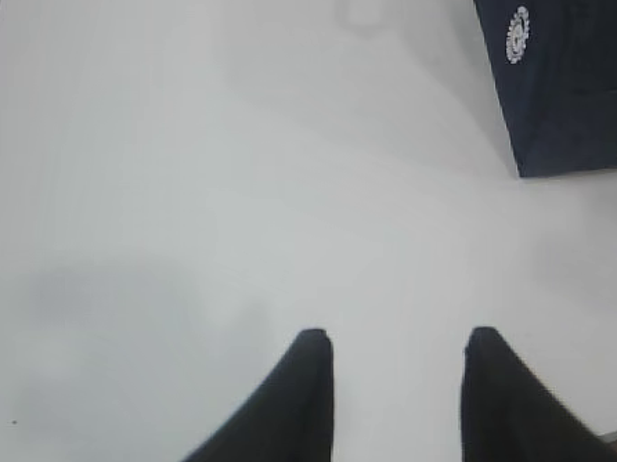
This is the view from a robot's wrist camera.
Query: Quick one: depth of the small white round logo, in inches? Just the number.
Result: 16.8
Query: How far vertically does the small white round logo sit from the gripper's forward line, in the gripper's own frame, in inches? Just the number. Count up as positive.
Result: 0.9
Query: How far apart sideways are the gripper tips and the small white round logo, and in what direction, in inches? Just the number. Count right as positive.
Result: 3.2
